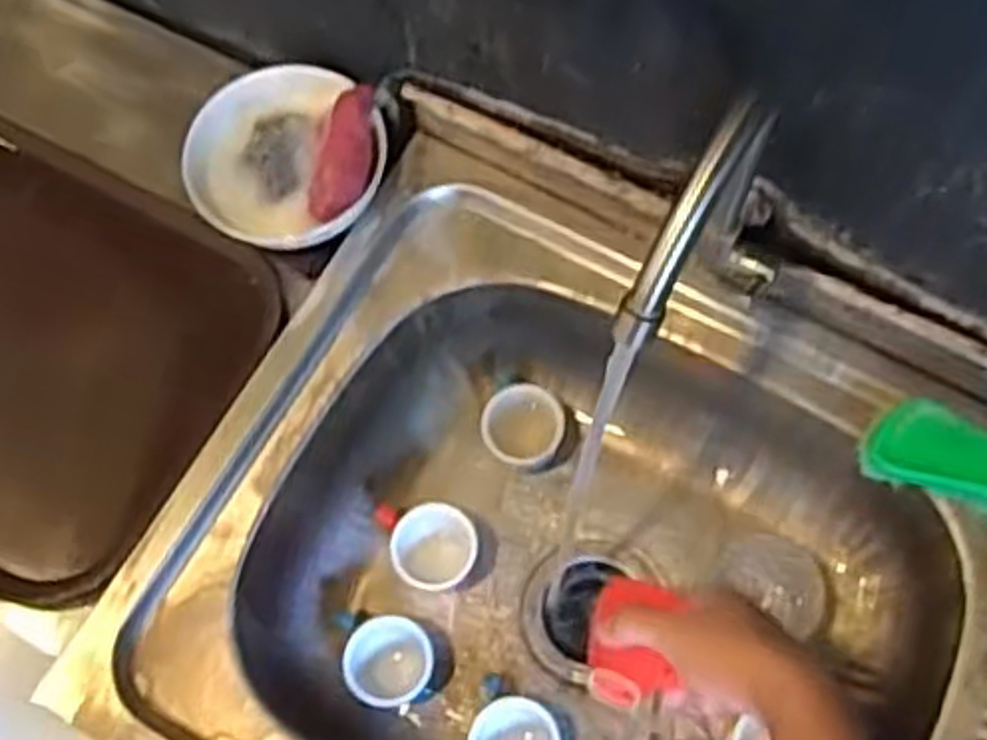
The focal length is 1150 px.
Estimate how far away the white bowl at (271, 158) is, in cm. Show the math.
Edges: (179, 158), (387, 158)
True size ≈ 15.9 cm
Apparent size = 387 − 179 = 208 px
Distance from the camera = focal length × true size ÷ apparent size = 1150 × 15.9 ÷ 208 = 87.9 cm
